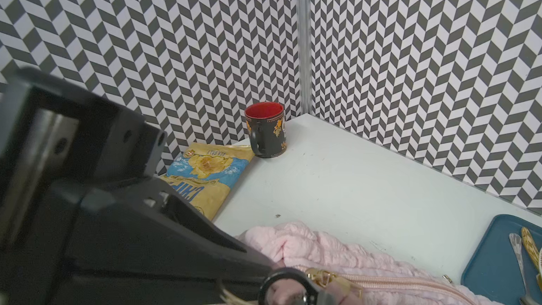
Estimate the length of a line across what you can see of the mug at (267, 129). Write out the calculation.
Real span ≈ 8.9 cm
Opposite edges: (248, 131), (284, 128)
Span in the image = √((284 − 248)² + (131 − 128)²) = 36 px
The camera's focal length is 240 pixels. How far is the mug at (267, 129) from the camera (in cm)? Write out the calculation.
Distance = focal length × real span ÷ span in the image = 240 × 8.9 ÷ 36 = 59.3 cm
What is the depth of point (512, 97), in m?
0.410
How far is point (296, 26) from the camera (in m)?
0.710
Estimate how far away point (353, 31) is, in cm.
59.7
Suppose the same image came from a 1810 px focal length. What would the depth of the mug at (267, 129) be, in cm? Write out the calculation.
Distance = focal length × real span ÷ span in the image = 1810 × 8.9 ÷ 36 = 447.5 cm
